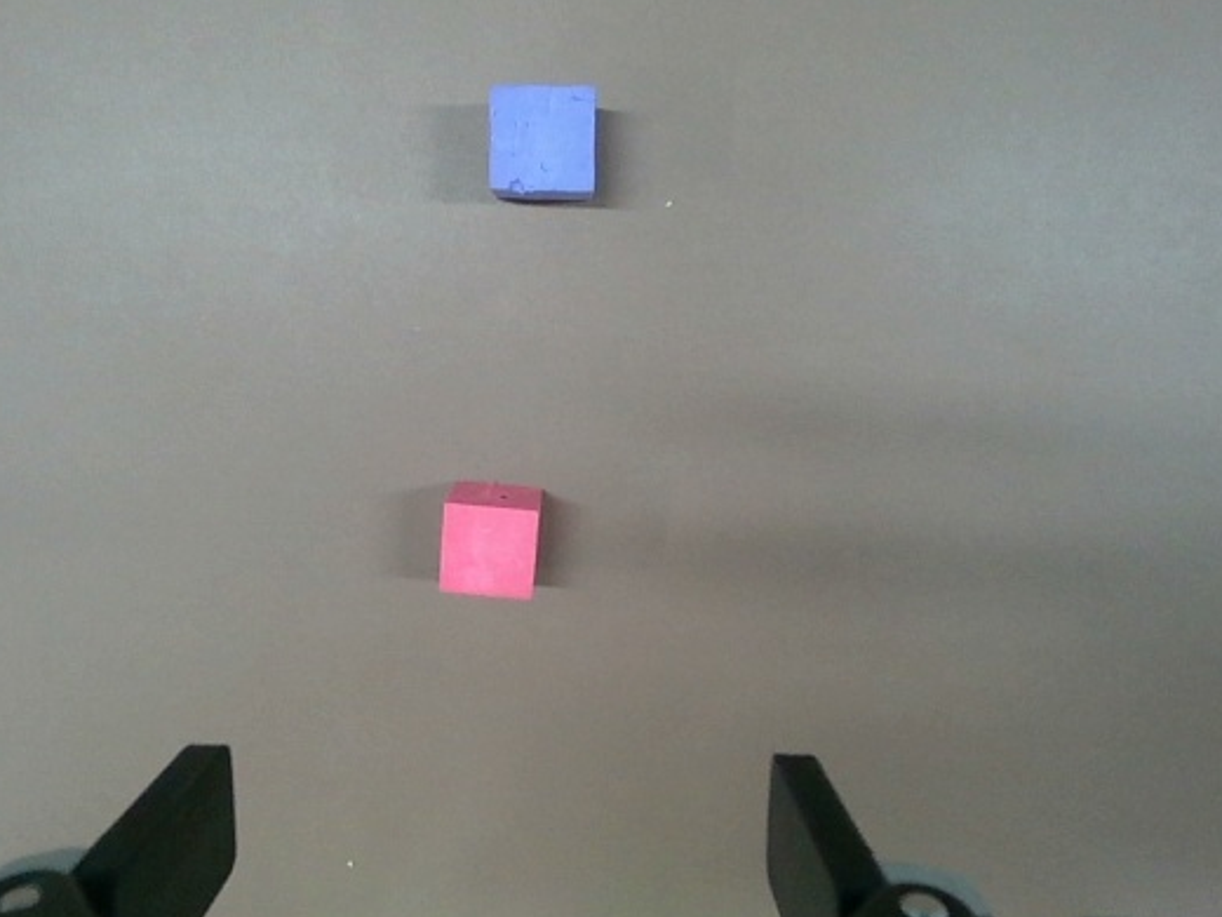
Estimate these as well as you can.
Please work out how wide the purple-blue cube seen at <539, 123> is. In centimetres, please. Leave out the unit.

6

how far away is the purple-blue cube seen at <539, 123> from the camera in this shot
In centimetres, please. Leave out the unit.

52

